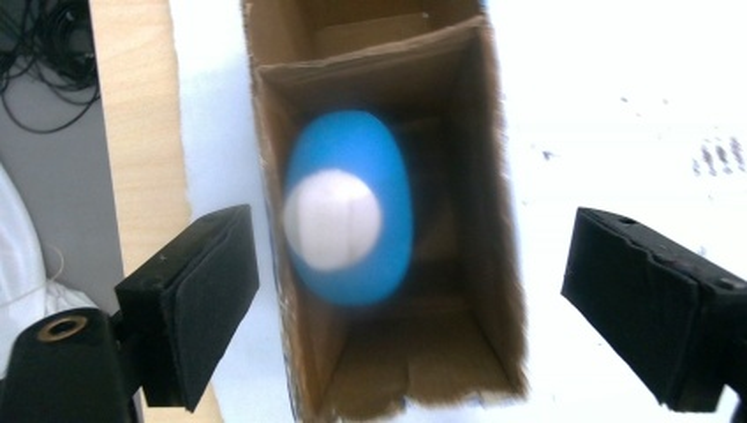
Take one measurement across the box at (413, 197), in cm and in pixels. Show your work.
Real size: about 9.6 cm
Edges: (270, 214), (508, 186)
Size in the image = sqrt((508 - 270)^2 + (214 - 186)^2) = 240 px
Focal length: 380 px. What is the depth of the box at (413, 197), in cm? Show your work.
Distance = focal length * real size / size in the image = 380 * 9.6 / 240 = 15.2 cm
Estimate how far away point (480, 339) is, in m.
0.219
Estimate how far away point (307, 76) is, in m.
0.167
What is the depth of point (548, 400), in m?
0.308
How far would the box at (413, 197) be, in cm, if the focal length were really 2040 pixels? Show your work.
Distance = focal length * real size / size in the image = 2040 * 9.6 / 240 = 81.6 cm
